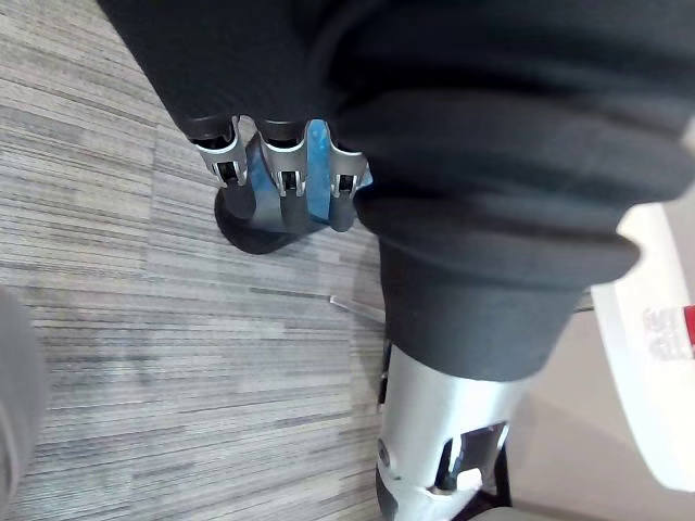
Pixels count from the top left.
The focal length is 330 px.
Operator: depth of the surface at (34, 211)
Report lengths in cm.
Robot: approx. 45.8cm
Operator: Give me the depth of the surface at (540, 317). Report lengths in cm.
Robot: approx. 6.7cm
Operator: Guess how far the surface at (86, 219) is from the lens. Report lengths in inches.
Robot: approx. 19.5in
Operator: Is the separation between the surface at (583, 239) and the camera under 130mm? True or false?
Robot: true
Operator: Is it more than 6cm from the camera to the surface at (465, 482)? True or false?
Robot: true
